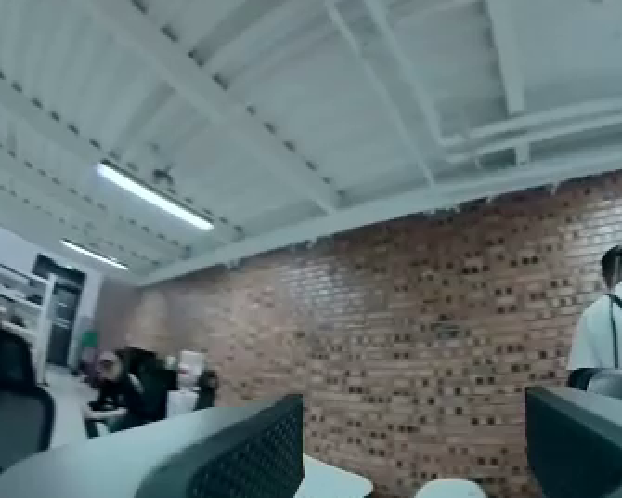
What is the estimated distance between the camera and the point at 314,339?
2.403 m

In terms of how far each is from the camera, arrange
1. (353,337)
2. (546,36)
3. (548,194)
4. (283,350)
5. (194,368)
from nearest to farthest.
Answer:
(546,36), (548,194), (353,337), (283,350), (194,368)

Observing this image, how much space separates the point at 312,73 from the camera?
1.749 m

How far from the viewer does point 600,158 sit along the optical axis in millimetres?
1209

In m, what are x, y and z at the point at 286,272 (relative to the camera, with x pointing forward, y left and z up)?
(2.986, 0.248, -0.235)

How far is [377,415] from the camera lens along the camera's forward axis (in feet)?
5.796

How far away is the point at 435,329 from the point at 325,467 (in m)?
1.323

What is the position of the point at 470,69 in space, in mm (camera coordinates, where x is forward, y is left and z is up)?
(1390, -906, 1165)

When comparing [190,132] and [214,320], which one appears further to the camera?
[214,320]

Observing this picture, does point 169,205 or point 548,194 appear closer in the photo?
point 548,194

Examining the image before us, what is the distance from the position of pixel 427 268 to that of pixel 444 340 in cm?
55.9

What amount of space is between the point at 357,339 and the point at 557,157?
7.088 feet

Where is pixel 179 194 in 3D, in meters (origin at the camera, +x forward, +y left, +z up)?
(3.491, 1.599, 0.639)

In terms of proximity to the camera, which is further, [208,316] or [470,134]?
[208,316]

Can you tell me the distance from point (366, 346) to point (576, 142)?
2.349 meters

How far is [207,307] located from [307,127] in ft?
8.777

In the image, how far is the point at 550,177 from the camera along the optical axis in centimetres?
147.6

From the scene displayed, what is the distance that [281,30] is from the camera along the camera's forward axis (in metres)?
1.519

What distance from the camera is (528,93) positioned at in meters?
1.353

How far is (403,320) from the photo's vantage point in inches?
75.05

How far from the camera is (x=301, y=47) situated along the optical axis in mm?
1591

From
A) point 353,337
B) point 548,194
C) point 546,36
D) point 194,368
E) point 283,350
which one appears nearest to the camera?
point 546,36

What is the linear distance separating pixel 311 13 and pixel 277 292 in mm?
2363
